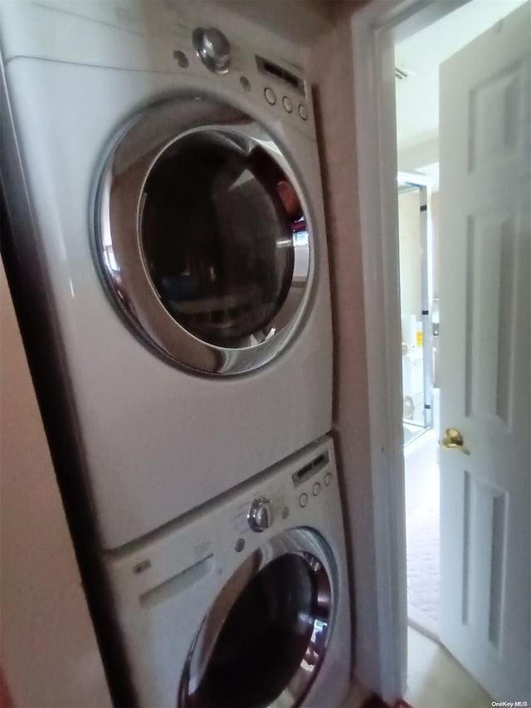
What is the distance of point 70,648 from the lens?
60 centimetres

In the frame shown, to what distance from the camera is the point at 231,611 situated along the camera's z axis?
34.1 inches

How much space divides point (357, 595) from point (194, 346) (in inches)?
38.6

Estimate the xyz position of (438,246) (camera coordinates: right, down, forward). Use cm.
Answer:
(50, -31, 117)

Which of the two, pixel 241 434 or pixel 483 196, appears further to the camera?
pixel 483 196

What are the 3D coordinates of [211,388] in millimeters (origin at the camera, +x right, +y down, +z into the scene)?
(-98, 64, 743)

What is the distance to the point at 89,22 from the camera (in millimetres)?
592

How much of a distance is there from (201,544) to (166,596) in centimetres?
10

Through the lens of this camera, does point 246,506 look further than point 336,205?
No

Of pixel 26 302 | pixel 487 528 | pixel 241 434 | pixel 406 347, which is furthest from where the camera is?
pixel 406 347

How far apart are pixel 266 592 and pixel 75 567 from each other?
1.71 feet

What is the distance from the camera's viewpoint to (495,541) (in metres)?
1.13

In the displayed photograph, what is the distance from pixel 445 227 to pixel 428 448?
5.28 ft

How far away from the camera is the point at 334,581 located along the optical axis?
104 cm

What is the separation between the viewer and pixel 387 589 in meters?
1.16

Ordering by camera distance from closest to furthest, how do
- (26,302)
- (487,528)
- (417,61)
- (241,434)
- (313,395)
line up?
(26,302) < (241,434) < (313,395) < (487,528) < (417,61)

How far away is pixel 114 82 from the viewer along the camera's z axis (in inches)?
24.0

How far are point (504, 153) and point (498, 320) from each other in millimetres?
389

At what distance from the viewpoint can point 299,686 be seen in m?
0.99

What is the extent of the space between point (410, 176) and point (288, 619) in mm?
2299

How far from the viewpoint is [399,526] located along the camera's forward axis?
3.74 feet

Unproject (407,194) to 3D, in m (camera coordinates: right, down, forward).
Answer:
(0.86, -0.97, 2.46)

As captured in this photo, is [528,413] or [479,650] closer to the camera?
[528,413]
